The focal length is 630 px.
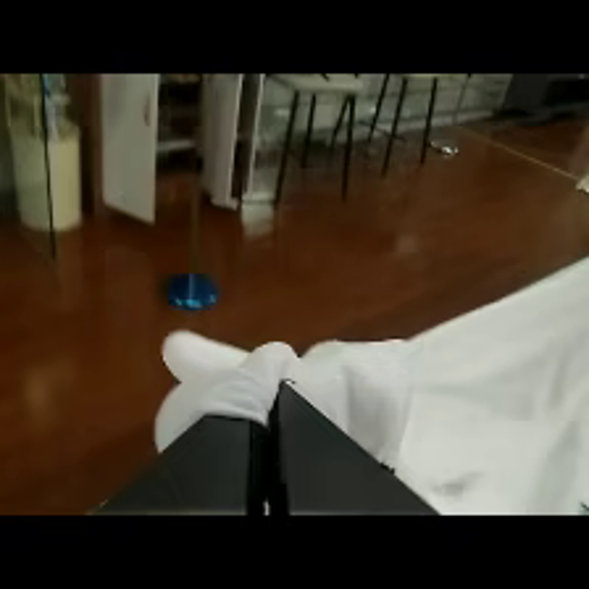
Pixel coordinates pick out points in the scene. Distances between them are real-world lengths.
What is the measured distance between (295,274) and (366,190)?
2.747 ft

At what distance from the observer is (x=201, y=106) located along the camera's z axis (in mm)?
2126

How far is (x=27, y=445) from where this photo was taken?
1254mm

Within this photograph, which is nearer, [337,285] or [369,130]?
[337,285]

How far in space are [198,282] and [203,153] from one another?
613mm

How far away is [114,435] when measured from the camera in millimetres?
1311

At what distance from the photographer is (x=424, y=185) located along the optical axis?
284.3cm

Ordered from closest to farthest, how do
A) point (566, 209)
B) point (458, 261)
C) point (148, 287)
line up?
point (148, 287) → point (458, 261) → point (566, 209)

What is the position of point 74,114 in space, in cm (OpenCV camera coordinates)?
(-60.2, -57.5, 190.6)

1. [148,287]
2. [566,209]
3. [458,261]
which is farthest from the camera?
[566,209]

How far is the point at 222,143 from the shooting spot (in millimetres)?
2148

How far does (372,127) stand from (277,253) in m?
1.365

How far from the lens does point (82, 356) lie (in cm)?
150.3

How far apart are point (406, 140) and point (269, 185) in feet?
3.648

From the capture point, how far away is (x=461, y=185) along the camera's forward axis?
2.924 metres

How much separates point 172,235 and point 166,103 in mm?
459

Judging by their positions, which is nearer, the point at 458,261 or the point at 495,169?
the point at 458,261

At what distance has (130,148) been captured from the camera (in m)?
1.898

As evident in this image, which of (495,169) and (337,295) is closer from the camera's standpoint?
(337,295)

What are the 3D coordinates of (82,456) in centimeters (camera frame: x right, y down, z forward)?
(-37.9, 30.1, 125.0)

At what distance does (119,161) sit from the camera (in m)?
1.944

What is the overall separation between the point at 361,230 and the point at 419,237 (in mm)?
226

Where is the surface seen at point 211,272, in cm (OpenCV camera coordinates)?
(-19.1, -9.9, 193.0)
